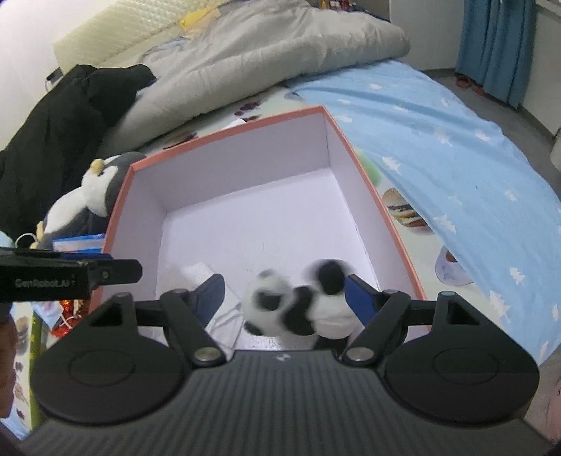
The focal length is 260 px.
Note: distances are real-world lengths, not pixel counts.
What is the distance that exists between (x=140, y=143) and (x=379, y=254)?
59.0 centimetres

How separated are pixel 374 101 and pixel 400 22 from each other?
1.341 meters

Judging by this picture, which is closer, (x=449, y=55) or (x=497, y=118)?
(x=497, y=118)

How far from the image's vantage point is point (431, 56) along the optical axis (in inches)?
57.53

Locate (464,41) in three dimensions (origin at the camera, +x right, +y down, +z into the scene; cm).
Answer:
(139.2, -135.9, 130.2)

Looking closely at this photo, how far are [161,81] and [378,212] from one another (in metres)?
0.643

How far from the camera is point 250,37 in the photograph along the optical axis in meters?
0.692

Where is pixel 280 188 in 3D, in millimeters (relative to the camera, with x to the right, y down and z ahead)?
(-8, -46, 417)

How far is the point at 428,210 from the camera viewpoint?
33.7 centimetres

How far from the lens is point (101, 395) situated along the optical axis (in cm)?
3.4

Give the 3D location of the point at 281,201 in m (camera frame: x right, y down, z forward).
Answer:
(-0.005, -0.023, 0.400)

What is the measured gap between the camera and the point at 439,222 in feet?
1.057

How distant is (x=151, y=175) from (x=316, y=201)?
0.854ft

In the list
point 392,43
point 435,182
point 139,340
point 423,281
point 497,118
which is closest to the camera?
point 139,340

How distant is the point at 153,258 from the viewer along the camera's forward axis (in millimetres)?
363

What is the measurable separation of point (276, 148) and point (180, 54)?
0.692 m

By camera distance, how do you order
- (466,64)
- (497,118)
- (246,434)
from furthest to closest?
(466,64)
(497,118)
(246,434)

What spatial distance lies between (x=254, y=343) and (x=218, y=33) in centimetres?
115.9

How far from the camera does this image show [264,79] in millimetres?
575

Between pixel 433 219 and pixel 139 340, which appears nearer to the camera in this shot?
pixel 139 340

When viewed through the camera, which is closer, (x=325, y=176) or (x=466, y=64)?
(x=325, y=176)

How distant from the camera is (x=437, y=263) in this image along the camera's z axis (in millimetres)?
287

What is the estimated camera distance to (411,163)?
396 mm
